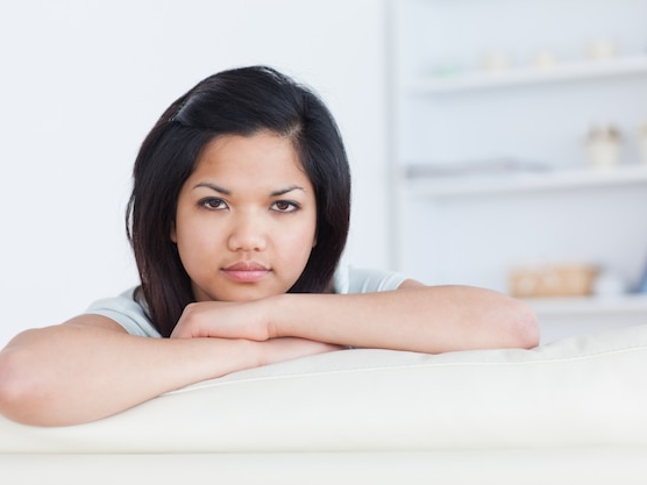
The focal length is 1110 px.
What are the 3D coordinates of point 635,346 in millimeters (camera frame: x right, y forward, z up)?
(253, 899, -84)

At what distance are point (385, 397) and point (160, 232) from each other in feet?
2.29

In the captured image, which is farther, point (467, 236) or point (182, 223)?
point (467, 236)

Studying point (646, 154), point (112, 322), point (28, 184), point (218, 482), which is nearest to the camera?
point (218, 482)

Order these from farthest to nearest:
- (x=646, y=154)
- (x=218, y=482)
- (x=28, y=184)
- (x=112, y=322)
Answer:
(x=646, y=154) → (x=28, y=184) → (x=112, y=322) → (x=218, y=482)

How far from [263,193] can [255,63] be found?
1969 millimetres

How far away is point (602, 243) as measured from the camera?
3957 mm

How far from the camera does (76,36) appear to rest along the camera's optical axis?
2584mm

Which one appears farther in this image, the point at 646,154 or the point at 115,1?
the point at 646,154

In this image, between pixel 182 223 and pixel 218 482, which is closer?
pixel 218 482

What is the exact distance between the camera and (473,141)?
4166 mm

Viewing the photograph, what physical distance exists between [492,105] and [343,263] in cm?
253

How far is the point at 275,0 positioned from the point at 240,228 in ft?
7.28

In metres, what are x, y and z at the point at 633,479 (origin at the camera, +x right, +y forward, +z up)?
(0.23, 0.83, -0.18)

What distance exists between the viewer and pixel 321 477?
0.87m

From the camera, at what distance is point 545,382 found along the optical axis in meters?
0.89

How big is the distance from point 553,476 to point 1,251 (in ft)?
5.69

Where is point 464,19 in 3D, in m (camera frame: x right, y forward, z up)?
(0.53, 4.18, 0.84)

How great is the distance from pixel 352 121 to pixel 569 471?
3.01 m

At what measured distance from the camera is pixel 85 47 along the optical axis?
8.58 ft

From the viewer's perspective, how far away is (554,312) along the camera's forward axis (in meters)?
3.88

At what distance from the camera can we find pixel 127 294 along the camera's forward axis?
1636 millimetres

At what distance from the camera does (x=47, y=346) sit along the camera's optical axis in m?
1.05
